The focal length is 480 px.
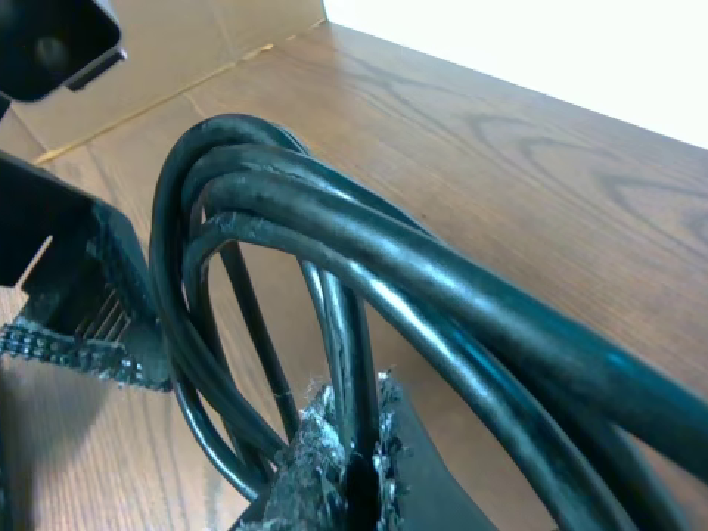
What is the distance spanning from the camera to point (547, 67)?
2.022ft

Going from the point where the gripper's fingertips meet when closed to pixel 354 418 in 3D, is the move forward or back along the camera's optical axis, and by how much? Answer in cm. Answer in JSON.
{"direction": "back", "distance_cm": 1.9}

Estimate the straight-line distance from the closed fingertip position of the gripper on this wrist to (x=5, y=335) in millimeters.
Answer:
159

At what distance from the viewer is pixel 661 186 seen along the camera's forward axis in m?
0.485

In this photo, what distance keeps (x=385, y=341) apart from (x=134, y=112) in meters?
0.731

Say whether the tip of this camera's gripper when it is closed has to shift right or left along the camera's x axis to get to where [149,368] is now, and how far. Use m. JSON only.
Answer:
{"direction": "left", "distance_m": 0.072}

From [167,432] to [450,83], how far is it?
1.967 ft

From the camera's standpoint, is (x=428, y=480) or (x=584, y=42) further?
(x=584, y=42)

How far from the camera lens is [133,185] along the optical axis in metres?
0.720

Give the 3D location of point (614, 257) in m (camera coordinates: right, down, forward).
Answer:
(0.240, -0.007, 0.441)

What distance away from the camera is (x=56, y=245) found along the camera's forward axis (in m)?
0.186

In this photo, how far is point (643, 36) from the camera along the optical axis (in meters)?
0.497

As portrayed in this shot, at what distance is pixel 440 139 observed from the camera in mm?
625

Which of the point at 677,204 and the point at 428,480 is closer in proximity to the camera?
the point at 428,480

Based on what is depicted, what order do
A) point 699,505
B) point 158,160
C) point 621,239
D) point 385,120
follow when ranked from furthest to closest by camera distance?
1. point 158,160
2. point 385,120
3. point 621,239
4. point 699,505

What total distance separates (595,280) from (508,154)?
20.9 cm

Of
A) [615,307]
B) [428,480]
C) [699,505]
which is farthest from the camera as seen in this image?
[615,307]

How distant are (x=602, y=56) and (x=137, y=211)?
0.625 metres

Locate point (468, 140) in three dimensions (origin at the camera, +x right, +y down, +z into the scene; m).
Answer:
(0.146, -0.159, 0.609)

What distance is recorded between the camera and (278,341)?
46.1cm

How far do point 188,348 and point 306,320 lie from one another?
0.345 metres

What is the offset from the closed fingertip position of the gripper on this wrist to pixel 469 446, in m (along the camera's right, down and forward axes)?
(0.087, 0.100, 0.261)

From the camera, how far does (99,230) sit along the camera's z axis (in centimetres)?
18.3

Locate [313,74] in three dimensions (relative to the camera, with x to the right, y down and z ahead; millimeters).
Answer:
(-71, -336, 837)

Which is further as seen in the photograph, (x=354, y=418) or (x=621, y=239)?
(x=621, y=239)

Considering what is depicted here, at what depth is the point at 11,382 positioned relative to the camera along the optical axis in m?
0.504

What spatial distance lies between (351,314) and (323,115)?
701 mm
